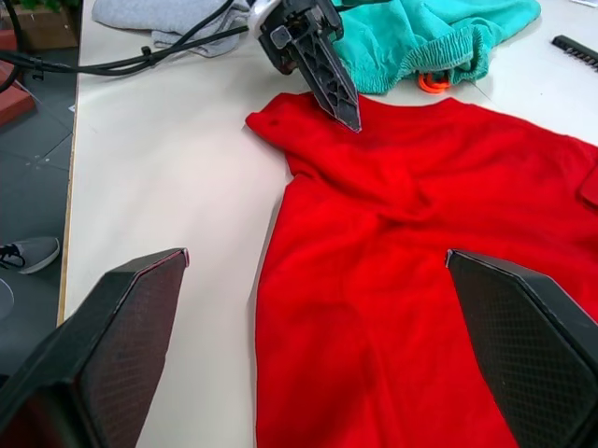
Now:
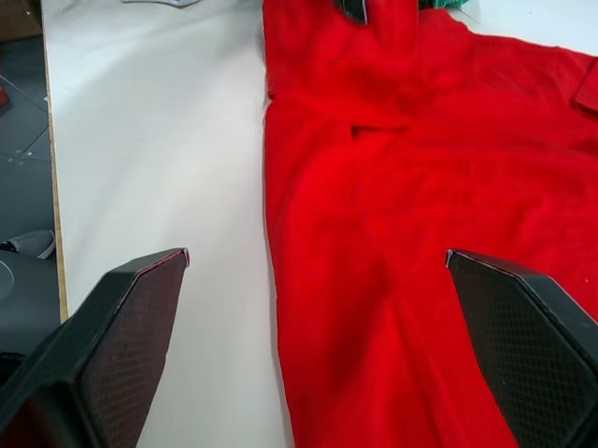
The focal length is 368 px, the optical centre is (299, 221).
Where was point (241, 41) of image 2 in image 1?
[263, 97]
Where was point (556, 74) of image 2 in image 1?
[564, 163]
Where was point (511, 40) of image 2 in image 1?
[523, 123]
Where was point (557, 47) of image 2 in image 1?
[567, 135]
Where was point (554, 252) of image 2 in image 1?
hidden
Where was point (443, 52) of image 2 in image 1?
[456, 129]
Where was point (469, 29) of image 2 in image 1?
[483, 107]
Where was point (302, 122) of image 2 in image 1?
[312, 189]
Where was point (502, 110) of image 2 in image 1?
[508, 196]
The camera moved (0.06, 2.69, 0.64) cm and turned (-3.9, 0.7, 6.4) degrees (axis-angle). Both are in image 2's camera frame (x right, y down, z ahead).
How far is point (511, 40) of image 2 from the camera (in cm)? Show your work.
Same point in image 1: (523, 123)
Lens distortion: small
Without the rotation = (523, 123) rotated by (3.9, -0.7, -6.4) degrees = (508, 72)
Shift in y = 72 - 40 = 32 px
Pixels from centre = 72 - 221 = -149 px
Depth = (focal length · move down - pixels from centre · move ahead) / shift = (368 · 2.69 - (-149) · 0.64) / 32 = (989.92 - (-95.36)) / 32 = 1085.28 / 32 = 33.9 cm
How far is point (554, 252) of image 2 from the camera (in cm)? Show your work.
Same point in image 1: hidden, so can't triangulate
Depth by eye ≈ 19.5 cm
